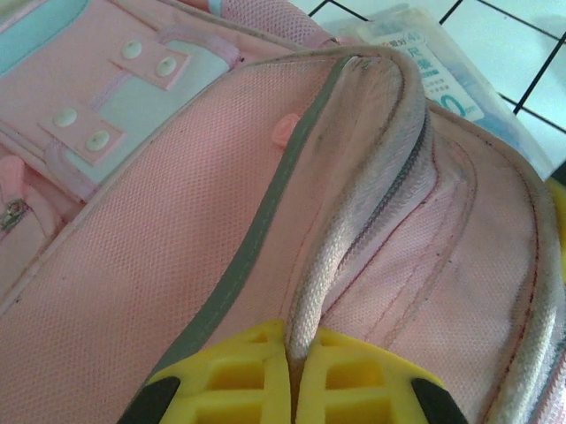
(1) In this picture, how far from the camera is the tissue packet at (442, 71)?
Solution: 30.6 cm.
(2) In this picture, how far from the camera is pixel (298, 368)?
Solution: 7.0 cm.
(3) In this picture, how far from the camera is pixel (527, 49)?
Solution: 32.2 cm.
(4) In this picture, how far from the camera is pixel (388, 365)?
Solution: 6.8 cm.
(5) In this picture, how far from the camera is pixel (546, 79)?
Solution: 30.8 cm.
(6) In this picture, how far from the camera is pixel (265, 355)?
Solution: 7.2 cm.
